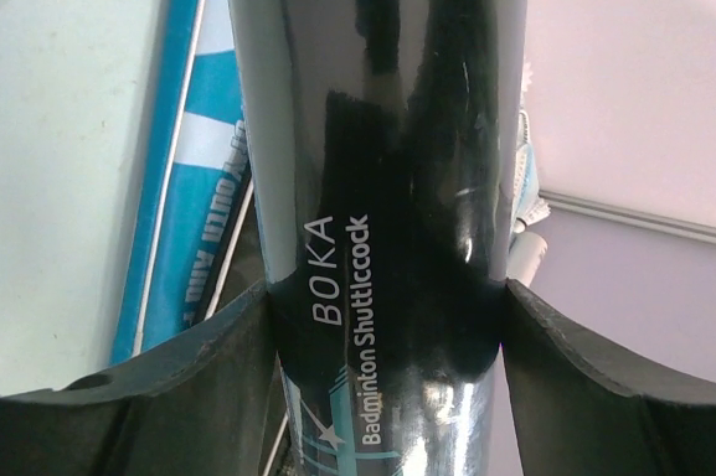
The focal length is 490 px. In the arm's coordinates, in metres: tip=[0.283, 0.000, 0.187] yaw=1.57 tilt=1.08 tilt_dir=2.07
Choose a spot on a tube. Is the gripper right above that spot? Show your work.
Tube: pixel (379, 44)
Where the gripper would land: (83, 184)
Offset right in the image: about -0.029 m, after correcting for the viewing angle (in raw pixels, the point is right of the landing spot)
Offset up in the image: about 0.073 m
Image right, in the arm's axes = (cos(yaw), sin(yaw)) = (cos(1.57), sin(1.57)) = (0.001, 1.000)
Image up, in the arm's axes = (-sin(yaw), cos(yaw)) = (-1.000, 0.001)
Move = offset right * image right + offset up * image up = -0.029 * (0.001, 1.000) + 0.073 * (-1.000, 0.001) = (-0.073, -0.029) m
Target = tip + move = (0.283, 0.000) + (-0.073, -0.029) = (0.210, -0.029) m
Distance to move = sqrt((-0.073)^2 + (-0.029)^2) = 0.079 m
Lined up (within 0.02 m)? 0.079 >= 0.02, so no
